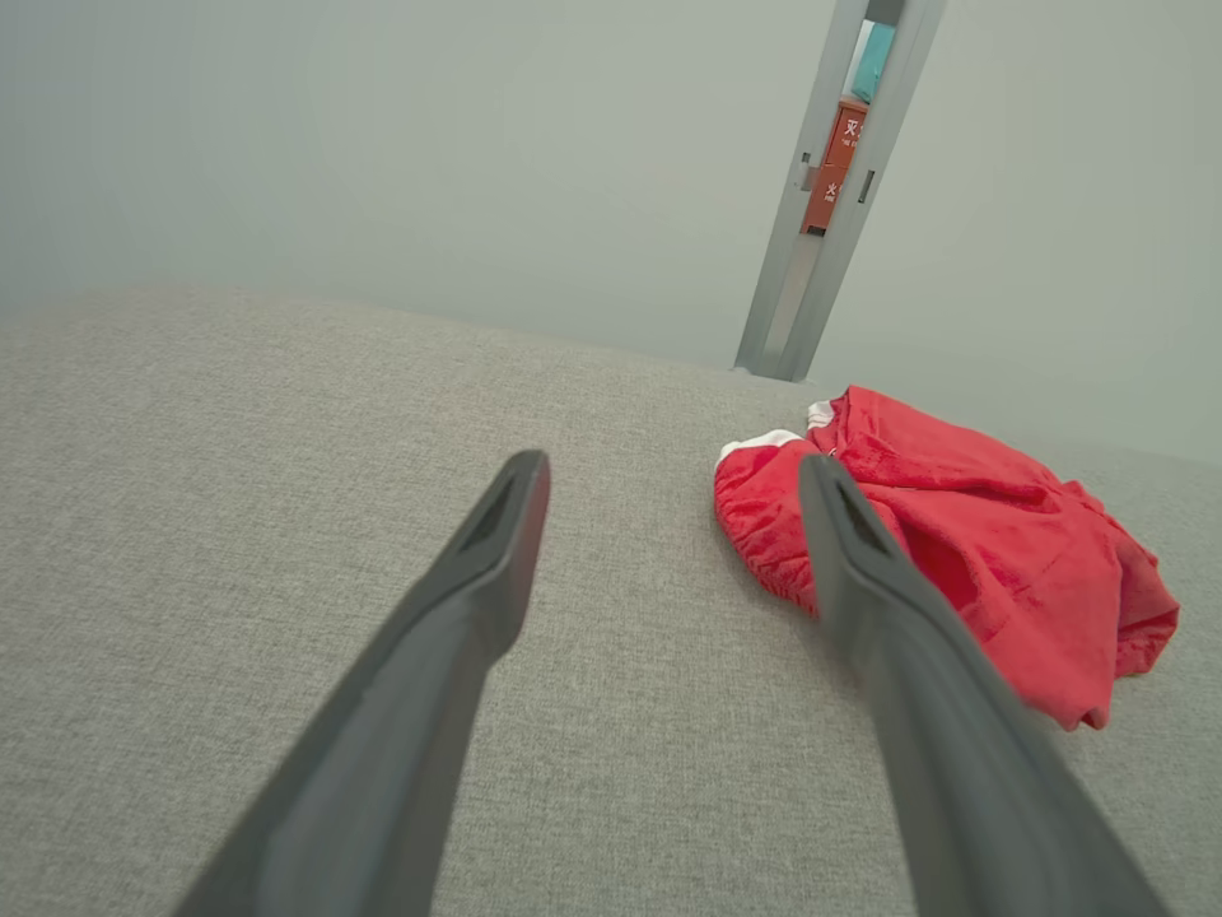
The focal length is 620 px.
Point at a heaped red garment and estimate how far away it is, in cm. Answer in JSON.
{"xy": [1043, 575], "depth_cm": 21.8}
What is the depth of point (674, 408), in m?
0.399
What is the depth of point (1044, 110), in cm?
63.7
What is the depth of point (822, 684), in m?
0.240
